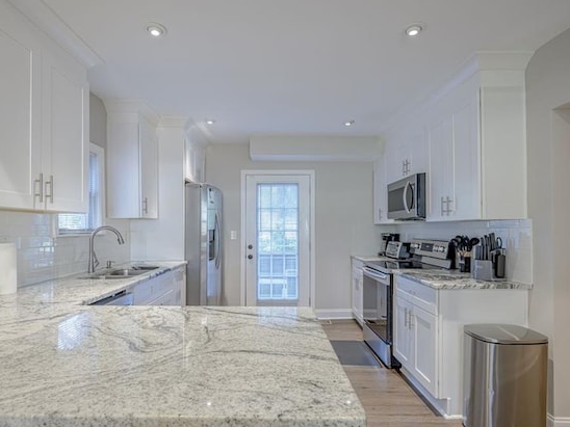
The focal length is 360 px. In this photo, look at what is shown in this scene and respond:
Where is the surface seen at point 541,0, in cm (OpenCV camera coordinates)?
(123, -103, 176)

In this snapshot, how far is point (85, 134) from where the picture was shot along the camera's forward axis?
2.20 m

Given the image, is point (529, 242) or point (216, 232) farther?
point (216, 232)

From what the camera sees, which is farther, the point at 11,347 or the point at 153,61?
the point at 153,61

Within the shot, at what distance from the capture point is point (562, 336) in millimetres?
2197

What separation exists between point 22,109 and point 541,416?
10.5 ft

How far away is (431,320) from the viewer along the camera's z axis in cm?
250

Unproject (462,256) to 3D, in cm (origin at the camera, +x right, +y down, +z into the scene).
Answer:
(146, 35, 300)

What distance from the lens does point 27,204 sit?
1718 millimetres

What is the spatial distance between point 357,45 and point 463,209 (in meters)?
1.39

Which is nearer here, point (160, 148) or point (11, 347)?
point (11, 347)

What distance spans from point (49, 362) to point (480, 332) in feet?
7.32

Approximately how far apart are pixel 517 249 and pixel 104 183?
3288 mm

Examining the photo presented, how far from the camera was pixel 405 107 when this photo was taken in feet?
11.0

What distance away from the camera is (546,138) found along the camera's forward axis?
7.41ft

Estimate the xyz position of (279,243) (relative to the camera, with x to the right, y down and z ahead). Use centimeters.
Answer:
(-8, 41, 487)

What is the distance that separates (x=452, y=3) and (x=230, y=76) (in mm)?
1450

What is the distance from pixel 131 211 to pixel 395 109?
2632 mm

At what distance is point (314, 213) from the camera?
191 inches

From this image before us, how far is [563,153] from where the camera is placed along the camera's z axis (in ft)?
7.22

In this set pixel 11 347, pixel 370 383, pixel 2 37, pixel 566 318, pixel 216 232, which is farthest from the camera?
pixel 216 232

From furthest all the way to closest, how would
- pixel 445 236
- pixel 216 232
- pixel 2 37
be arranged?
pixel 216 232 → pixel 445 236 → pixel 2 37

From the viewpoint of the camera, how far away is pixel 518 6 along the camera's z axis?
180 centimetres
